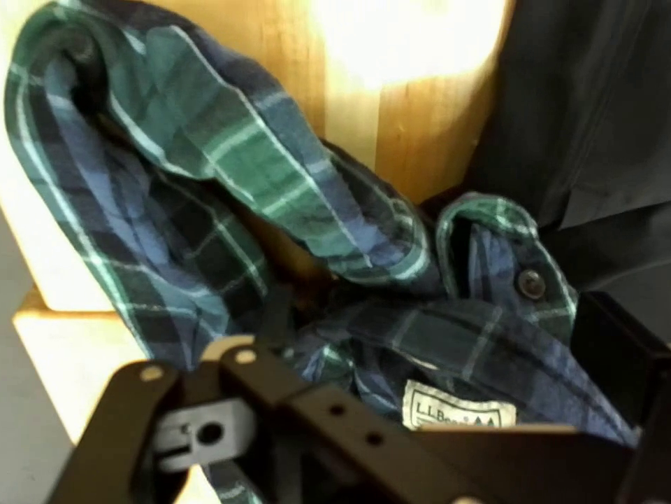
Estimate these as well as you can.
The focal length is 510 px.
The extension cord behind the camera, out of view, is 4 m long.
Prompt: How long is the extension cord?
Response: The extension cord is 4 m long.

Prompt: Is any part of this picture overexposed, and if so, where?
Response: Yes, the tabletop near the top.

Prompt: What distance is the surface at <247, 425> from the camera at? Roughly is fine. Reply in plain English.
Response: Looking through the camera, the surface at <247, 425> is about 4 inches away.

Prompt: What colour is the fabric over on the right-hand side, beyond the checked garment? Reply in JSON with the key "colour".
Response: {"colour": "black"}

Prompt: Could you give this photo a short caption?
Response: Crumpled plaid shirt beneath a robot gripper

